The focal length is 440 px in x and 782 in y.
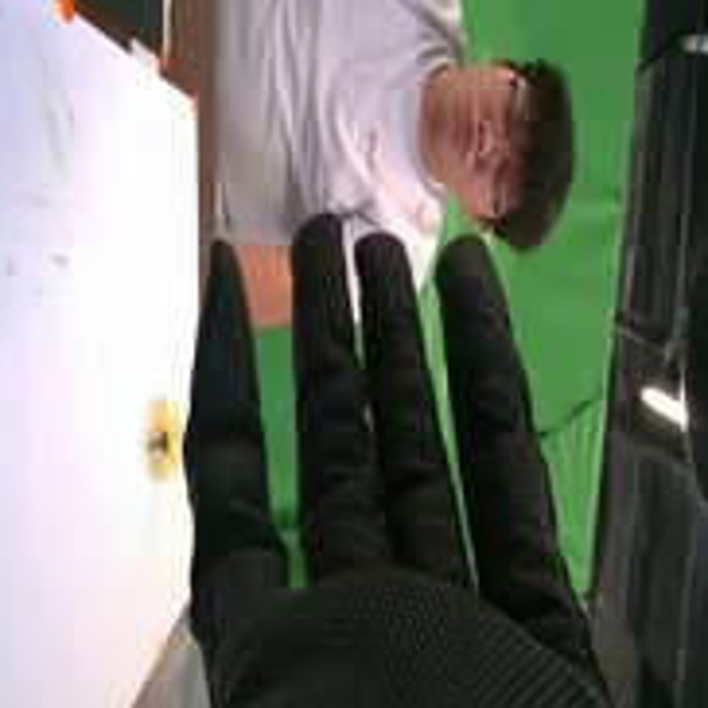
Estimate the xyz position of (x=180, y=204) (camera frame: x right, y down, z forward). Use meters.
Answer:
(-0.159, -0.078, 0.421)

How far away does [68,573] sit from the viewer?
0.280m

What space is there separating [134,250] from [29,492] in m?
0.128

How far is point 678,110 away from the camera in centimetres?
256.8

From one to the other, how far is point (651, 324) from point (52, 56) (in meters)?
3.139

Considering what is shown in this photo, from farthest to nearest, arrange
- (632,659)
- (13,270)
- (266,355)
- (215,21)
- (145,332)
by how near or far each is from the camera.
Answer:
(632,659) → (266,355) → (215,21) → (145,332) → (13,270)

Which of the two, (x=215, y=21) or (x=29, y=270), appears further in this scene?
(x=215, y=21)

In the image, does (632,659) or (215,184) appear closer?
(215,184)

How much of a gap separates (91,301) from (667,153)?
3.273m

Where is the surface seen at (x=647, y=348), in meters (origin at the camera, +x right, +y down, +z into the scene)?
(1.870, -0.021, 2.646)

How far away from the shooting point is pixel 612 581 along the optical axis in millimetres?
2689

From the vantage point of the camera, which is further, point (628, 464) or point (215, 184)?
point (628, 464)

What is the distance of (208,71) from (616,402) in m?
3.095

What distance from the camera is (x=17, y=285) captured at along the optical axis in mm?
237

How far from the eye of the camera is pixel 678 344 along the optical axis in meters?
2.389

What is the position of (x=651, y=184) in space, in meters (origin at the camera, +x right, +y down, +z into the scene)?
(1.980, -0.635, 2.769)

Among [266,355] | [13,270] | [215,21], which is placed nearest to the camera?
[13,270]

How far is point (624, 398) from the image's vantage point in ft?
9.160

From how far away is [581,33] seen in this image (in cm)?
137.4

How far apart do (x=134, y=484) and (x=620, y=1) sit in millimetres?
1602

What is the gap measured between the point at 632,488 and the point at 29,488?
309.1cm

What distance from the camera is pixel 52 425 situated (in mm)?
264

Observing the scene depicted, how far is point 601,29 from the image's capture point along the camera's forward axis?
1371 millimetres
